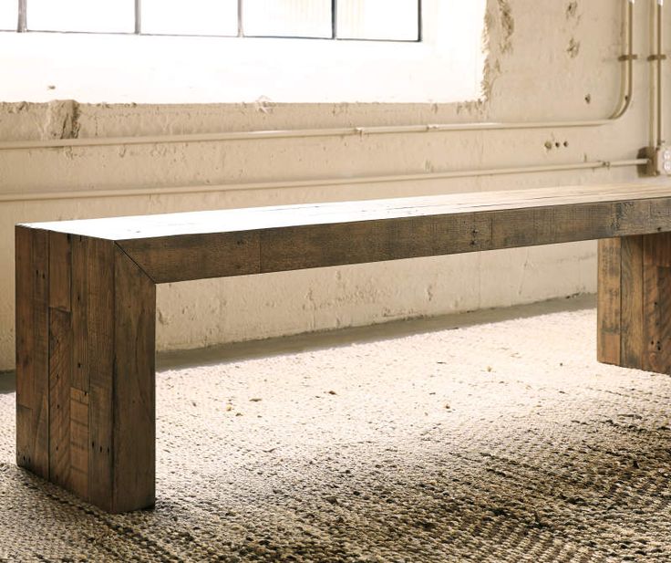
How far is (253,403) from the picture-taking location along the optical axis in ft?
9.09

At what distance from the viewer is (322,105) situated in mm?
3758

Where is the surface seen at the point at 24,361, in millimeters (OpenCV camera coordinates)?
(-626, 161, 2188)

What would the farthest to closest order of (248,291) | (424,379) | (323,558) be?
(248,291)
(424,379)
(323,558)

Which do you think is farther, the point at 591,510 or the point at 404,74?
the point at 404,74

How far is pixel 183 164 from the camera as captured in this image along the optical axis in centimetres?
350

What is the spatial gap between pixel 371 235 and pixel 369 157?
1.76 meters

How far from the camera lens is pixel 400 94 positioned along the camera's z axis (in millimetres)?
4055

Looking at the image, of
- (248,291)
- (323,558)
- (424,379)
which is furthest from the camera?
(248,291)

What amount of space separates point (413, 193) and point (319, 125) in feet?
1.55

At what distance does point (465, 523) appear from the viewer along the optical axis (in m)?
1.90

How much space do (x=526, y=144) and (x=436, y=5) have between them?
0.67 m

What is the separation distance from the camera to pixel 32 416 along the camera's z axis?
85.7 inches

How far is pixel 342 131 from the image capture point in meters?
3.77

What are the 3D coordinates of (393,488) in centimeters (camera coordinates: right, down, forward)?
(11, 40, 209)

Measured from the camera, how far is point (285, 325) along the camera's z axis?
12.3 ft

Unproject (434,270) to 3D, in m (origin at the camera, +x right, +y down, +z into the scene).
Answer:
(0.37, -0.04, 4.09)

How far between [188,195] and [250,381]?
0.78m

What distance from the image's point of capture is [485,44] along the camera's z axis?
412 centimetres

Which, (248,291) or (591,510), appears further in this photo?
(248,291)

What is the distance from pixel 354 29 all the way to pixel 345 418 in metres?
2.01

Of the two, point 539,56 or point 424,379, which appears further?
point 539,56

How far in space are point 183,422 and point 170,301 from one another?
993mm
